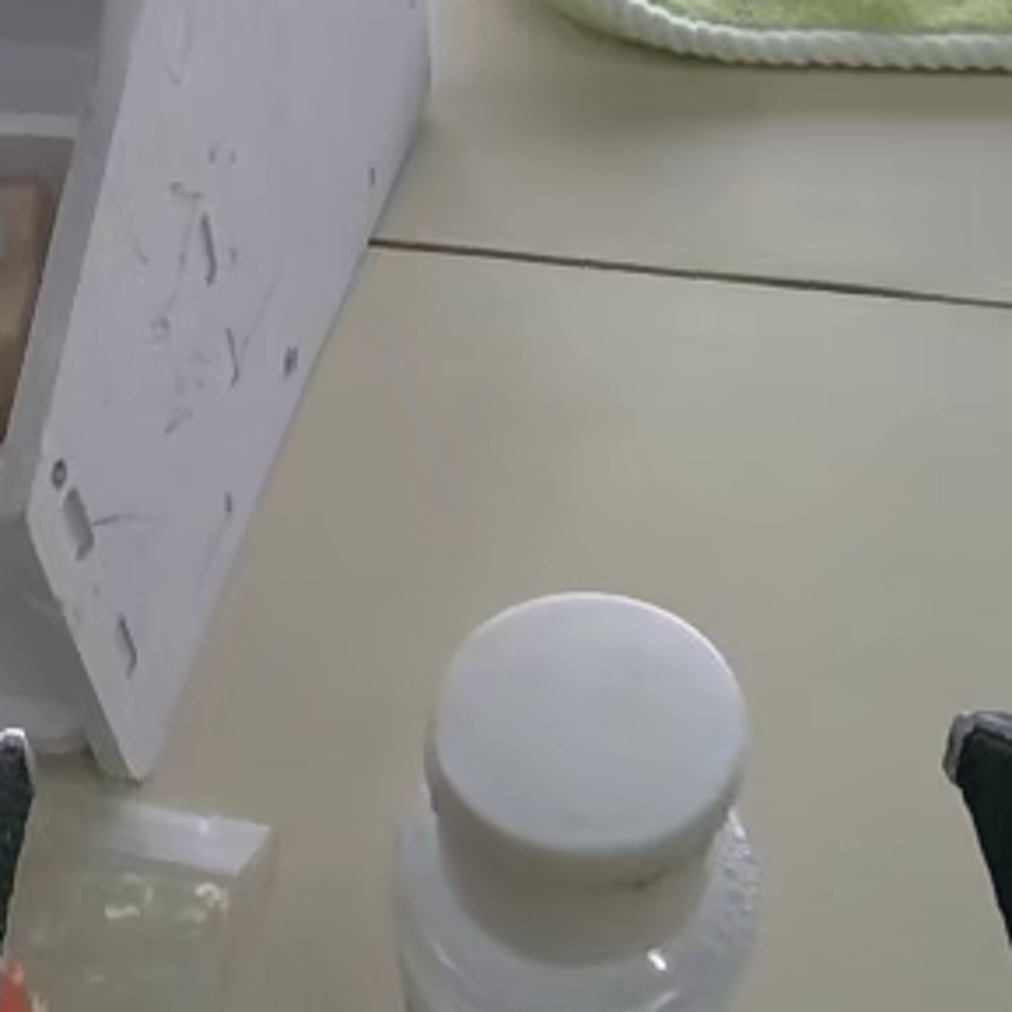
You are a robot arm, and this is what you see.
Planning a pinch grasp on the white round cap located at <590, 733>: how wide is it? 2.3 centimeters
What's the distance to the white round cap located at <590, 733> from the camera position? 10.2 centimeters
